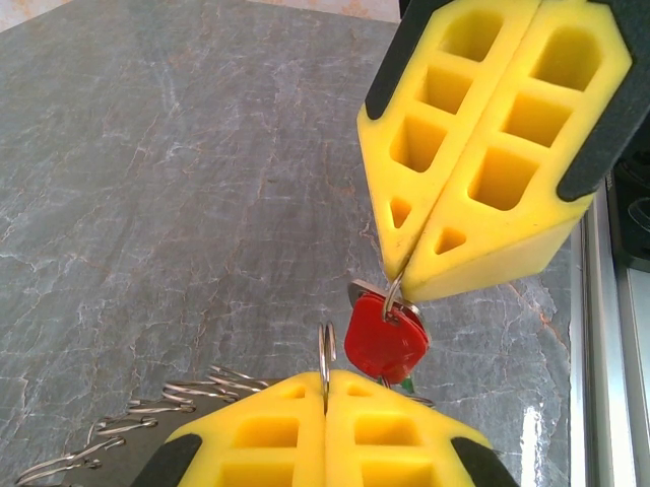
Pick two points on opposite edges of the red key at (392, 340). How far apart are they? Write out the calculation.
Physical span ~ 2.0 cm
Opposite edges: (350, 320), (422, 355)
Span in pixels = sqrt((422 - 350)**2 + (355 - 320)**2) = 80 px
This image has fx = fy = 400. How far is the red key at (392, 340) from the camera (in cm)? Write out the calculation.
Depth = focal length * physical span / span in pixels = 400 * 2.0 / 80 = 10.0 cm
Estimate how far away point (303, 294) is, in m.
0.26
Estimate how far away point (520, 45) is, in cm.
7.7
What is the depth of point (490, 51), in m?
0.08
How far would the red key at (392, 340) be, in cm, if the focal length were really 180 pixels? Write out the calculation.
Depth = focal length * physical span / span in pixels = 180 * 2.0 / 80 = 4.5 cm
